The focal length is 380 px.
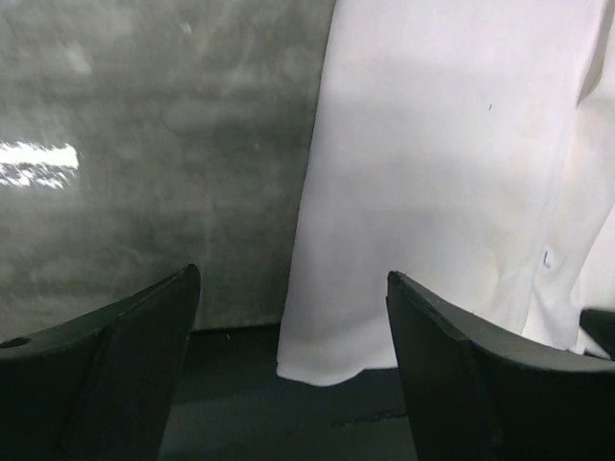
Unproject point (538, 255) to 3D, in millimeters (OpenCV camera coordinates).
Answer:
(123, 12, 197)

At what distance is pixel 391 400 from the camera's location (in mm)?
212

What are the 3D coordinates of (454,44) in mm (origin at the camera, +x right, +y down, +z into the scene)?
(58, -74, 147)

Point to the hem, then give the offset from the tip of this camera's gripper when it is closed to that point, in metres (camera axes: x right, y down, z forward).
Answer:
[327, 360], offset (0.016, 0.045, 0.036)

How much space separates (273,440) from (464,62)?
0.660 feet

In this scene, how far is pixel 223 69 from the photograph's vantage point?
0.13 m

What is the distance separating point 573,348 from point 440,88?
0.623 feet

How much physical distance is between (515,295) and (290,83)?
161 mm

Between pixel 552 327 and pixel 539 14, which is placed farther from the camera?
pixel 552 327

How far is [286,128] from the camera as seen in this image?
14.1 centimetres

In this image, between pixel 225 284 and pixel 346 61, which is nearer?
pixel 346 61

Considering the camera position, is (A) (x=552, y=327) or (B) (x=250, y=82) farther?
(A) (x=552, y=327)

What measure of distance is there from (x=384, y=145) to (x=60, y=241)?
0.13 m

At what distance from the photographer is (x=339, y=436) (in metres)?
0.21

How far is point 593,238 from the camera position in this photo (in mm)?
205

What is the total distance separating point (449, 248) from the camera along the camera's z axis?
0.18 meters

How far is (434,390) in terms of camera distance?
0.09 meters

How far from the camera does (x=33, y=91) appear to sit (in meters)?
0.11
